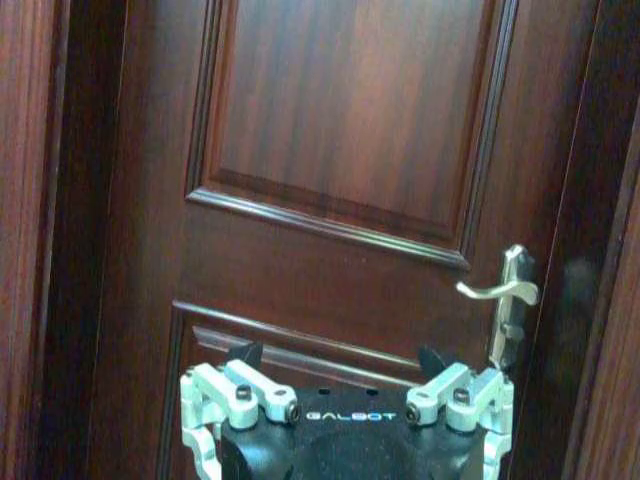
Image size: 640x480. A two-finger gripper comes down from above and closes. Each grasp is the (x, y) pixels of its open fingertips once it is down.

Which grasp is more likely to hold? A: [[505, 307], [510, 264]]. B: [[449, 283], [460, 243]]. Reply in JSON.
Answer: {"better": "A", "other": "off_balance"}

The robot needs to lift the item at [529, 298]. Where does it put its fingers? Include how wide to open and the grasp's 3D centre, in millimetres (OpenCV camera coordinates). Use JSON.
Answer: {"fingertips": [[485, 302], [488, 271]], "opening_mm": 34, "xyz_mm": [241, 47, 482]}

